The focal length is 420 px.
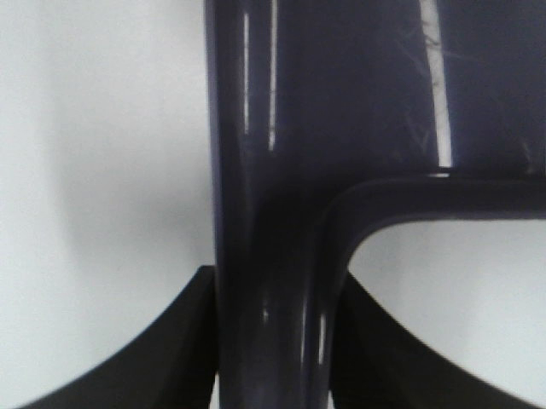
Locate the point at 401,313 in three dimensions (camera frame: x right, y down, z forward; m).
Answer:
(0.053, 0.052, 0.173)

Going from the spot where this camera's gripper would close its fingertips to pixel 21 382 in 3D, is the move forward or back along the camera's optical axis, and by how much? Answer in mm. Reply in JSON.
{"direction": "forward", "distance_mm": 80}

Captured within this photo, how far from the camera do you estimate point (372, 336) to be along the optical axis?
3.23 inches

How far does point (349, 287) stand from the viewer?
0.102m

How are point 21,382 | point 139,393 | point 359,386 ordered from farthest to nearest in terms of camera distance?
point 21,382
point 359,386
point 139,393

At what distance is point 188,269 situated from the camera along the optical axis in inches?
6.91

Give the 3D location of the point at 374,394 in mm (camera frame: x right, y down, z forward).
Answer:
(18, 36, 74)

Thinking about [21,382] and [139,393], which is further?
[21,382]

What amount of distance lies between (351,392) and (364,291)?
0.022m

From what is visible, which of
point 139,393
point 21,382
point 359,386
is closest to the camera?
point 139,393

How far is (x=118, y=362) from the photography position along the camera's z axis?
72mm

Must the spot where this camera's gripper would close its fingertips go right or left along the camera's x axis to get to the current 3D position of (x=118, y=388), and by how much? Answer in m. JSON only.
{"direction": "left", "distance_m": 0.023}

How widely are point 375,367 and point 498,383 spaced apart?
144 millimetres

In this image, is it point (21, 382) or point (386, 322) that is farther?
point (21, 382)

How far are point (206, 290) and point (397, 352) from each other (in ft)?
0.149

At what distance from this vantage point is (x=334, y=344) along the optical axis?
0.348 ft

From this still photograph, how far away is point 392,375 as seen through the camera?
69 millimetres

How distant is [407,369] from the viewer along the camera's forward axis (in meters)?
0.071

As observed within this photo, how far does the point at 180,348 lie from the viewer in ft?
0.252

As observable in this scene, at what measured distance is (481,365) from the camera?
0.179 m

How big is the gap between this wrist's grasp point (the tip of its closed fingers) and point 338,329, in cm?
2.6

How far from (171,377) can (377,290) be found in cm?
11.9

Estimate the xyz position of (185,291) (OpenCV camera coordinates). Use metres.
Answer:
(-0.020, 0.025, 0.099)

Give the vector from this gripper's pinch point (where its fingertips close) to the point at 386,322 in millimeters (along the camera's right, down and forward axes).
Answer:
(24, -4, -33)
